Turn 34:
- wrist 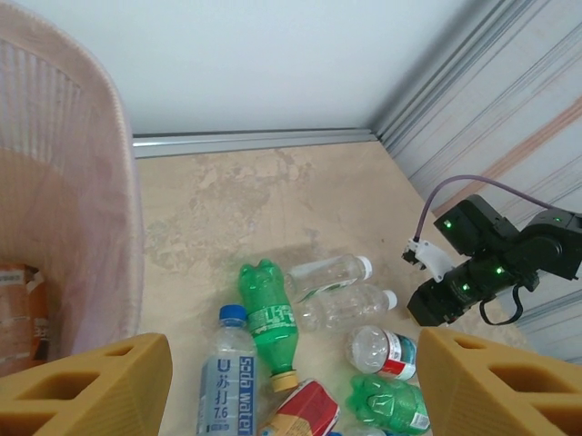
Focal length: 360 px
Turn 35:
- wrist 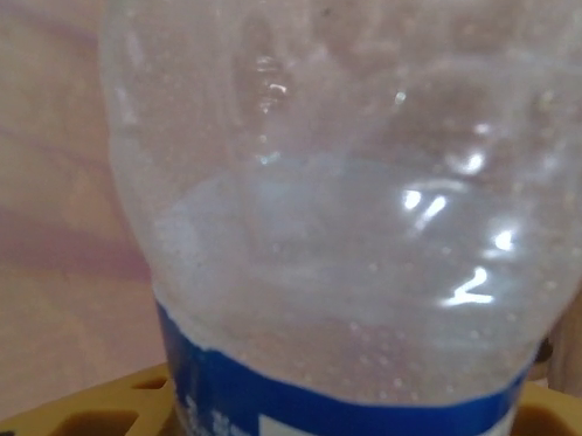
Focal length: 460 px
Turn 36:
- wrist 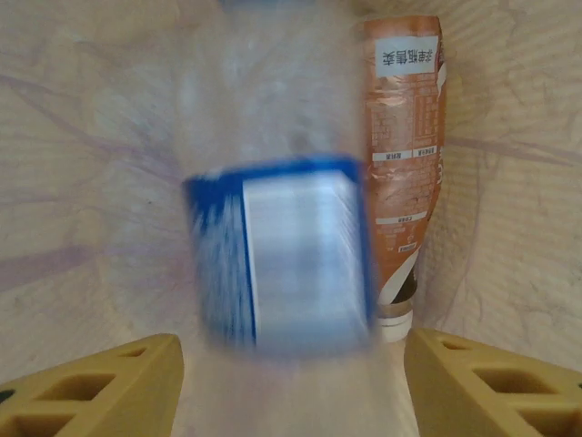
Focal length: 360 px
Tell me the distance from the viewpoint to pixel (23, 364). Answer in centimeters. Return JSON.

{"value_cm": 22.1}

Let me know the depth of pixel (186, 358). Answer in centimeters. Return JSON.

{"value_cm": 23.0}

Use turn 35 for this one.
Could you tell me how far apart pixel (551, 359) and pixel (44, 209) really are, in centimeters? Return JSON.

{"value_cm": 33.3}

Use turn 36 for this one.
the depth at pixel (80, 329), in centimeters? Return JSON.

{"value_cm": 22.0}

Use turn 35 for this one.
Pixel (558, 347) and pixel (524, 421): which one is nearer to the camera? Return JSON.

{"value": "pixel (524, 421)"}

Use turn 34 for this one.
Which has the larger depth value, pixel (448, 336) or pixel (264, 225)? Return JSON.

{"value": "pixel (264, 225)"}

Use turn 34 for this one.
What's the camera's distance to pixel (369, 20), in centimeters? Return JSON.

{"value_cm": 66.8}

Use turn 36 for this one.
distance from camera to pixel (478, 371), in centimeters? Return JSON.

{"value_cm": 7.0}

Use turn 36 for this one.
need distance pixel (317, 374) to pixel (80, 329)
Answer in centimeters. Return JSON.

{"value_cm": 15.6}

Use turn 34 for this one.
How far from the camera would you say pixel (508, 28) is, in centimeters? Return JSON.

{"value_cm": 71.7}

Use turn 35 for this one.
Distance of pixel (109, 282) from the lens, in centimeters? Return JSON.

{"value_cm": 29.8}

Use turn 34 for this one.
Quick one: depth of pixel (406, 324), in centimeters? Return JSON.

{"value_cm": 60.1}

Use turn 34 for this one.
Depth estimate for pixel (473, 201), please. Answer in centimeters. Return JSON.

{"value_cm": 47.5}

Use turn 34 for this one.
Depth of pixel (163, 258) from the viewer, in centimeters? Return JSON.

{"value_cm": 46.8}

